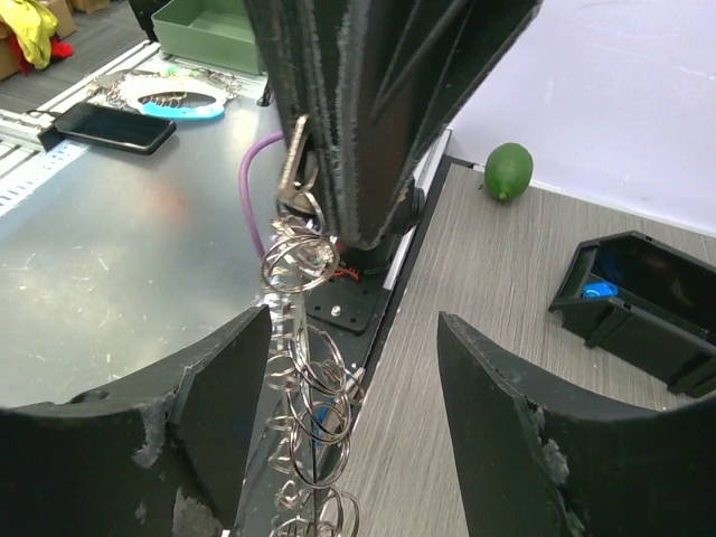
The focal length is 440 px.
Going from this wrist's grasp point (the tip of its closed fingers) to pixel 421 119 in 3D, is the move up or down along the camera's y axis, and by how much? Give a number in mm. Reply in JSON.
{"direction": "up", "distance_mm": 58}

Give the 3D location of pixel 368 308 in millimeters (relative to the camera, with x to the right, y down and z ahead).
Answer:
(10, 43, 474)

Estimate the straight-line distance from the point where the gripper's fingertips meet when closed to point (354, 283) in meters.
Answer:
0.34

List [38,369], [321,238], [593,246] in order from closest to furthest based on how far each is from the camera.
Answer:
[321,238] < [38,369] < [593,246]

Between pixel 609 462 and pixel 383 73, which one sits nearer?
pixel 609 462

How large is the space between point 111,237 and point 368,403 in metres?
0.35

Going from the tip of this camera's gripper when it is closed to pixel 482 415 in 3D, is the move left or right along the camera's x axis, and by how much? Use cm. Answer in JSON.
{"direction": "right", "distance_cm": 3.0}

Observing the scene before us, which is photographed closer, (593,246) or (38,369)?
(38,369)

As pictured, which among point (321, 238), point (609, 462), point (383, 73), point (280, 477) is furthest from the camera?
point (280, 477)

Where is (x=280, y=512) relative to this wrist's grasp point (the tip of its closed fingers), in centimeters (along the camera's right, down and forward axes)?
(-6.1, 17.9, 20.0)

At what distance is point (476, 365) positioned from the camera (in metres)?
0.10

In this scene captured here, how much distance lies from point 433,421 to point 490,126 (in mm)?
469

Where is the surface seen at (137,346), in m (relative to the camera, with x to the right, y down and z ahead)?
(-0.218, 0.077, 0.427)

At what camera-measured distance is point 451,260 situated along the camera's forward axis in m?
0.54

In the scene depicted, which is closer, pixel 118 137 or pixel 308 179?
pixel 308 179

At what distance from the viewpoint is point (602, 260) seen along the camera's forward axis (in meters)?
0.52

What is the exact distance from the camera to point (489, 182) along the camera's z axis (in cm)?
59.6

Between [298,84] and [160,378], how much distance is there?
68mm

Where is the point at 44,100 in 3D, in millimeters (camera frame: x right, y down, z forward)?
(-1470, -783, 2019)

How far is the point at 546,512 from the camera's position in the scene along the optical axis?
0.07 metres

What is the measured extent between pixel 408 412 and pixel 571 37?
50.4 centimetres

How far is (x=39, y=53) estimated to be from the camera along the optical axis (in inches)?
83.25

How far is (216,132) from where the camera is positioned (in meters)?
0.65

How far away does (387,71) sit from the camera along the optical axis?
9.8cm

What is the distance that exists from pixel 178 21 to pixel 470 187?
2.048 feet

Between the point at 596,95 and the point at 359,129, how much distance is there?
0.62 metres

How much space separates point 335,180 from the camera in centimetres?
10.5
